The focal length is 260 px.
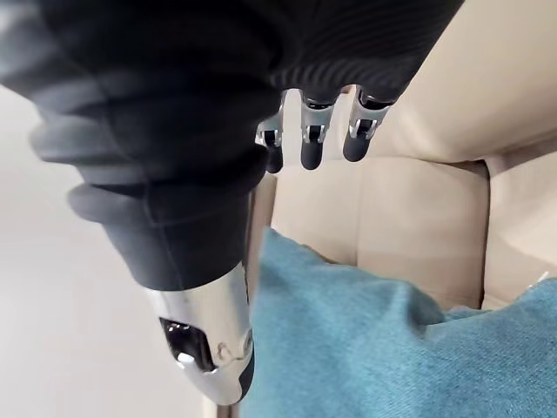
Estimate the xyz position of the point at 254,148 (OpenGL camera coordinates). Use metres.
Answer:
(-0.004, 0.017, -0.061)

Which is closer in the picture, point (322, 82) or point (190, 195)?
point (190, 195)

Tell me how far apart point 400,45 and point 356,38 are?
14 mm

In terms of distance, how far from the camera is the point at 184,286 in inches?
2.53

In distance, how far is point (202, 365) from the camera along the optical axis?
7.5 cm

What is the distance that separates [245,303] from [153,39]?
0.067 m

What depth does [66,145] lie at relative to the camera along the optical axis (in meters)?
0.049

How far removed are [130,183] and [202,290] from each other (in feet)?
0.100

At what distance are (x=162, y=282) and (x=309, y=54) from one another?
64mm

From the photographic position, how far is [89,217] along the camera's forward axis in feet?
0.182

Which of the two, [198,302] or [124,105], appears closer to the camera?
[124,105]

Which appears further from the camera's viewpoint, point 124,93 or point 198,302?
point 198,302

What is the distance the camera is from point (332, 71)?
2.82 inches

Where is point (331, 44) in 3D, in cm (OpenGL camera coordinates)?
(1.4, 4.0, -6.1)

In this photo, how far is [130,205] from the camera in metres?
0.054

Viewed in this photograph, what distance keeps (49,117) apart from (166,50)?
0.026 meters

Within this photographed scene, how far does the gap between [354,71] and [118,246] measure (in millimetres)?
77

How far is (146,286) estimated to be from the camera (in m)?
0.066

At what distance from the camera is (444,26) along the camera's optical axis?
0.065m

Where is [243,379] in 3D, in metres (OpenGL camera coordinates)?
(-0.009, -0.051, -0.084)

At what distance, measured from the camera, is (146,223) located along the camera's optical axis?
55 mm
